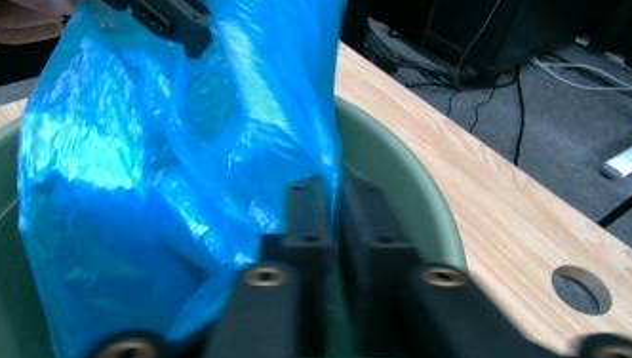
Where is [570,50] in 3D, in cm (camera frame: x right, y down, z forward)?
(114.5, -58.0, 196.0)

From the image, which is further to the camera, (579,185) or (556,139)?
(556,139)

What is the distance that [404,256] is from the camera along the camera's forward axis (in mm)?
77

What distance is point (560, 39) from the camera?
186.8cm

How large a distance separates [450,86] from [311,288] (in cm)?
175.3

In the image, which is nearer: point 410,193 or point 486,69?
point 410,193

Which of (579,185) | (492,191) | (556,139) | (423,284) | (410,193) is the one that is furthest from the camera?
(556,139)

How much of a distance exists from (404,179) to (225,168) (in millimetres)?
97

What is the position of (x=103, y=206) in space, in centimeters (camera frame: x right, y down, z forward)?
(-6.6, 0.9, 12.4)

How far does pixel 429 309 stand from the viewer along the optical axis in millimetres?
62

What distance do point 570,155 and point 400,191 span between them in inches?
59.71

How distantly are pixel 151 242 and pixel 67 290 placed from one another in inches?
1.35

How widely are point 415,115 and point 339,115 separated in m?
0.352

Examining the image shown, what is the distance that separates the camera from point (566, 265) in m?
0.402

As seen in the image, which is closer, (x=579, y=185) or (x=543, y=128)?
(x=579, y=185)

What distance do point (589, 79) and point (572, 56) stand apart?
0.172 metres

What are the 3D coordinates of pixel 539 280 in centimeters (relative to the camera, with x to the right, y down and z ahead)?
(20.4, 9.3, 38.7)

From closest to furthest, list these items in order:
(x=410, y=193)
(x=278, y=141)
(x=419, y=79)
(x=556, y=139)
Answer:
(x=278, y=141)
(x=410, y=193)
(x=556, y=139)
(x=419, y=79)

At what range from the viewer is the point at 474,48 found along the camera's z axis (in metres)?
1.571

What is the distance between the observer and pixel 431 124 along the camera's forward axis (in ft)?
1.750

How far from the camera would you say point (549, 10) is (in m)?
1.606

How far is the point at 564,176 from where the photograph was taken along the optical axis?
4.568ft

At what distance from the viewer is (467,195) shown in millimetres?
455
